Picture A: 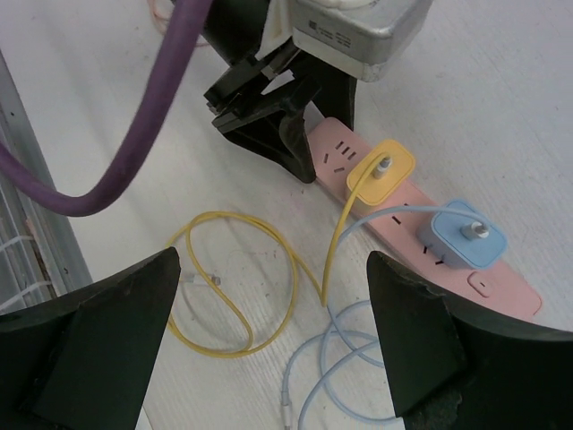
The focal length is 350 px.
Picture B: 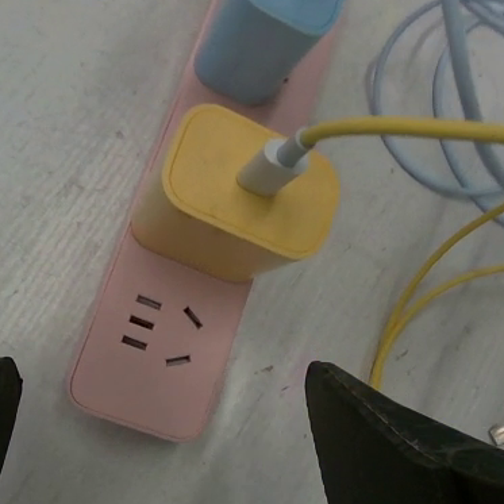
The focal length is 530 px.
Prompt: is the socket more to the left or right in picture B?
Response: left

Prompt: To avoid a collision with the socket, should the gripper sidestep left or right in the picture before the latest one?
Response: left

